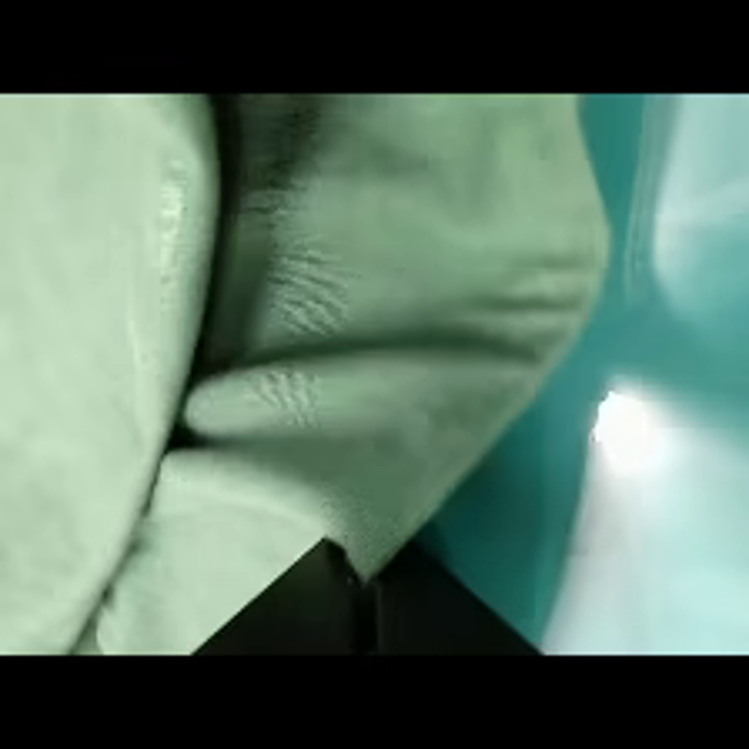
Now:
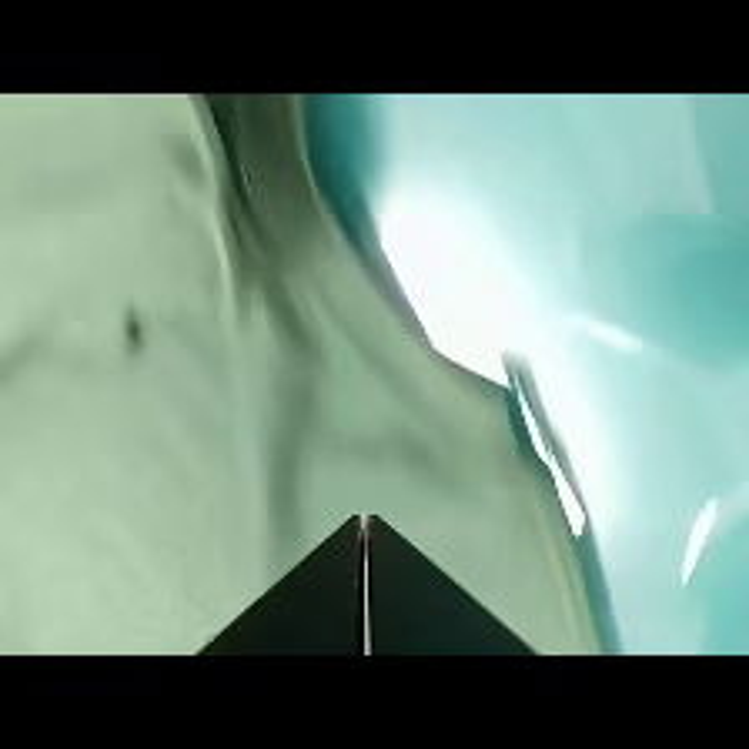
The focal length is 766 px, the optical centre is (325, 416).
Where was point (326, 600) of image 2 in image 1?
on the gripper
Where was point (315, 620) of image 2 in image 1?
on the gripper
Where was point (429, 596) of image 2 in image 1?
on the gripper
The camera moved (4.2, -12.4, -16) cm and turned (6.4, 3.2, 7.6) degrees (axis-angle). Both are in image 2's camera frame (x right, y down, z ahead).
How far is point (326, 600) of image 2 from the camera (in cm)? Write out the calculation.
In image 1: it moves with the camera, so can't triangulate
Estimated depth ~ 12.3 cm
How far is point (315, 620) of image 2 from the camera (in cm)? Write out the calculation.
In image 1: it moves with the camera, so can't triangulate
Estimated depth ~ 11.6 cm
